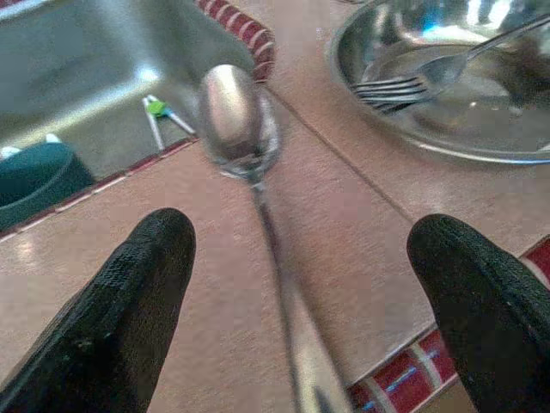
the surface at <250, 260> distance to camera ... 144 millimeters
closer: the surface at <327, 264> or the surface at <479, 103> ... The surface at <327, 264>
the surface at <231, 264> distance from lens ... 144 millimeters
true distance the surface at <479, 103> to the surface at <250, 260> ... 143 millimeters
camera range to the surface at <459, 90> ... 183 millimeters
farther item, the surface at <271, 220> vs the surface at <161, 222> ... The surface at <271, 220>
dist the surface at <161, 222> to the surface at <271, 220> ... 71 millimeters
